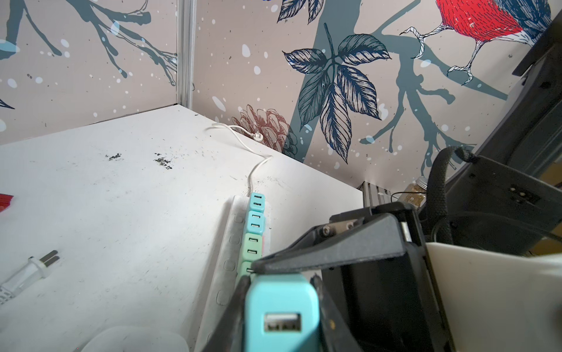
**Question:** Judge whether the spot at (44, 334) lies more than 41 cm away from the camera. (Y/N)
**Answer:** N

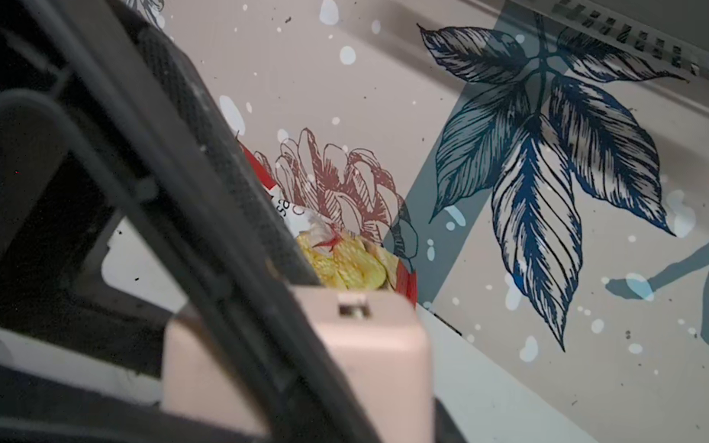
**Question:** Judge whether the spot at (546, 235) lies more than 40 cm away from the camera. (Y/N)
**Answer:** Y

